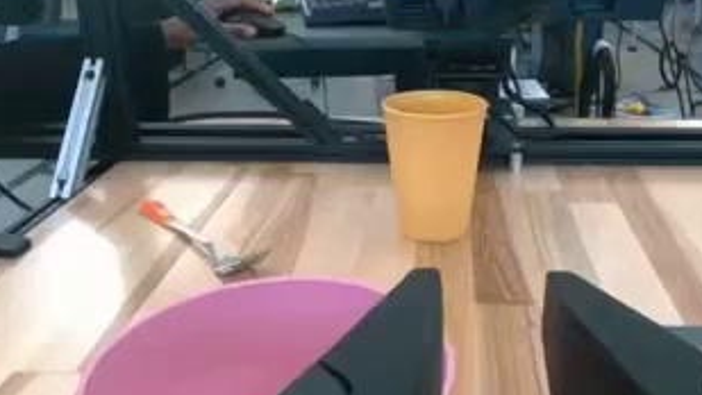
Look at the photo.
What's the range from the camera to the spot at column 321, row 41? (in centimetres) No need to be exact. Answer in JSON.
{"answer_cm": 111}
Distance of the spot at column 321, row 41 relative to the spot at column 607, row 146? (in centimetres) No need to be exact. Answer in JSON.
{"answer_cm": 51}
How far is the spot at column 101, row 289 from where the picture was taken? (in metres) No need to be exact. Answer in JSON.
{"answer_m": 0.53}
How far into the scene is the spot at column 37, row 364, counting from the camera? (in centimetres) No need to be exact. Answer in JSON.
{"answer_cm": 45}
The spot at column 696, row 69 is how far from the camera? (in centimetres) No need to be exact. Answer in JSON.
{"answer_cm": 411}
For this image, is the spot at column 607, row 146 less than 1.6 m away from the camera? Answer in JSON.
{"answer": true}
